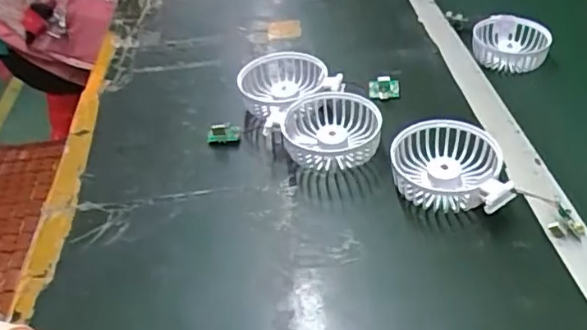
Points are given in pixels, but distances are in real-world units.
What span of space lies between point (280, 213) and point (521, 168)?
224 millimetres

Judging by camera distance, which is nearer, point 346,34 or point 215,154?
point 215,154

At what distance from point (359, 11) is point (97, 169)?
1.258 feet

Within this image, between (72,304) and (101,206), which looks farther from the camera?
(101,206)

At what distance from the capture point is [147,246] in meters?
0.45

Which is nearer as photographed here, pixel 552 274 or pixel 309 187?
pixel 552 274

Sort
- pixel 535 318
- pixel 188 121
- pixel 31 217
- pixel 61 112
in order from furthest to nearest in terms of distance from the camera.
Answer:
pixel 61 112, pixel 31 217, pixel 188 121, pixel 535 318

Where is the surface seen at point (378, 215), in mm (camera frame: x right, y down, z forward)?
(70, 41, 460)

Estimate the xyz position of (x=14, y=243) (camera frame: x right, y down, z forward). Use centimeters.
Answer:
(-34.1, 9.6, 72.3)

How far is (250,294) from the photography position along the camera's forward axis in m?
0.41

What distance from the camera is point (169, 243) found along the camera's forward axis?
1.486 ft

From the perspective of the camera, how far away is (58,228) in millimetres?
482

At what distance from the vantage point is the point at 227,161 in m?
0.53

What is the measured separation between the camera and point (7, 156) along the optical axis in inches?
33.49

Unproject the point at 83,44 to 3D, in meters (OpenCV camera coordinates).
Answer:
(-0.363, -0.209, 1.001)

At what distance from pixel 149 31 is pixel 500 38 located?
447 mm

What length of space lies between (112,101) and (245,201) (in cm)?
23.8

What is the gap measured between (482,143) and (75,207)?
1.156ft

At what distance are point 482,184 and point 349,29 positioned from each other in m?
0.31

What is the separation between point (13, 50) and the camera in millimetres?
1008

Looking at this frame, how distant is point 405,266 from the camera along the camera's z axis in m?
0.41

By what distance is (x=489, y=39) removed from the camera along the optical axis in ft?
2.28

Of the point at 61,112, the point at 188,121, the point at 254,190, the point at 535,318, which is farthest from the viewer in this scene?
the point at 61,112
